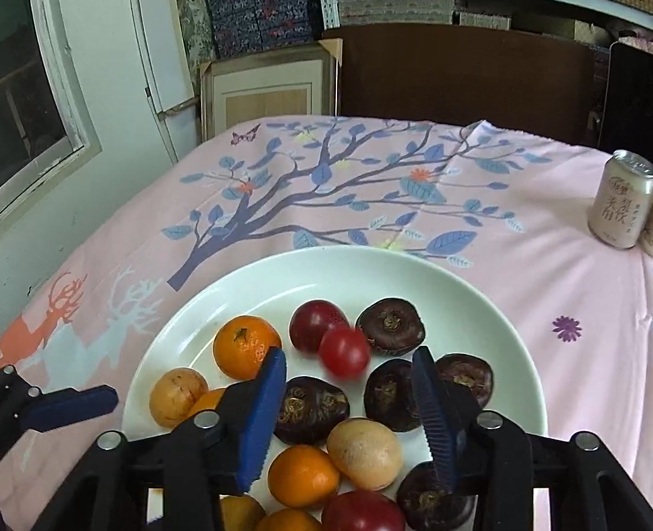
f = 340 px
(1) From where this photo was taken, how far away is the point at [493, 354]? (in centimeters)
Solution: 18.6 cm.
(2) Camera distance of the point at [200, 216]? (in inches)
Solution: 15.7 in.
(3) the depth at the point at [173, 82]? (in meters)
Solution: 1.206 m.
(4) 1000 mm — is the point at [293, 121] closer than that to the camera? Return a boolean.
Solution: True
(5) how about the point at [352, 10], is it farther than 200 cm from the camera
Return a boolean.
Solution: False
